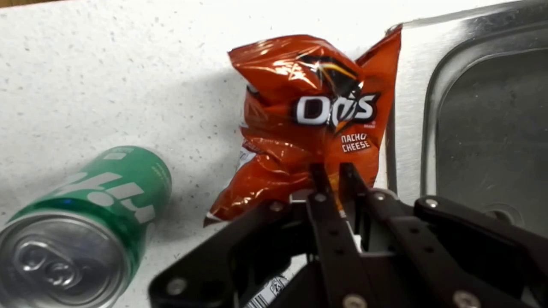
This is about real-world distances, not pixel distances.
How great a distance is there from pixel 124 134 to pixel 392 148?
205 millimetres

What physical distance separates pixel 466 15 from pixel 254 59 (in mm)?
178

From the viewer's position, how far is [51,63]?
0.198m

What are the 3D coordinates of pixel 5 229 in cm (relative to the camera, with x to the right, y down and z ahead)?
(-10.6, 3.1, 12.2)

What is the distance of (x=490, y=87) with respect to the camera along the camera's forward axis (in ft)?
1.322

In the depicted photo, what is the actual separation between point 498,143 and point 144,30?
45.7 cm

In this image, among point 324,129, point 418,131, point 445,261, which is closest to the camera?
point 445,261

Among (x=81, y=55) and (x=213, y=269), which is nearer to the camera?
(x=213, y=269)

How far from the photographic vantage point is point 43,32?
0.193m

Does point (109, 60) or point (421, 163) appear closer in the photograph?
point (109, 60)

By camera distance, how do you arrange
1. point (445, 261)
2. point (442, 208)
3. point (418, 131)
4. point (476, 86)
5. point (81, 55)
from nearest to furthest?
point (445, 261) → point (442, 208) → point (81, 55) → point (418, 131) → point (476, 86)

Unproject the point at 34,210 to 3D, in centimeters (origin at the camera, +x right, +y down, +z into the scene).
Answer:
(-9.6, 2.4, 12.4)

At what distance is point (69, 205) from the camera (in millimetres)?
127

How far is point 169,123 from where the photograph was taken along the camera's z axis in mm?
221

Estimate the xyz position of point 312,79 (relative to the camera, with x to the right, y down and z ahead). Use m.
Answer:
(0.019, -0.037, 0.165)

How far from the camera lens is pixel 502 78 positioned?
0.403m

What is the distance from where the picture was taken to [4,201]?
0.706 ft

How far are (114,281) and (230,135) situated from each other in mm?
123

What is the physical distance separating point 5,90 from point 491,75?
0.492 metres

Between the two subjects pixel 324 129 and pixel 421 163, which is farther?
pixel 421 163

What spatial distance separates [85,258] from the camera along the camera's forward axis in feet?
0.422

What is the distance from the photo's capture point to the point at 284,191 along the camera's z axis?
0.618ft

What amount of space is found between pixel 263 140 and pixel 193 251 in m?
0.105
